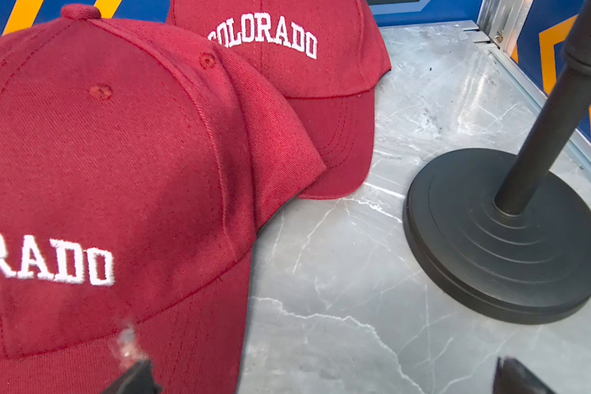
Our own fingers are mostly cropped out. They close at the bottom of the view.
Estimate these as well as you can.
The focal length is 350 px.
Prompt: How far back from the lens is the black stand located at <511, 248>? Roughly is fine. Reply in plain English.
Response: About 19 cm from the camera.

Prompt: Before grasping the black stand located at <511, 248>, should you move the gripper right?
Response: yes

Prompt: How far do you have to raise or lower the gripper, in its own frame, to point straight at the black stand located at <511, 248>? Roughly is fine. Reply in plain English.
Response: It's 3 cm down in the gripper's frame.

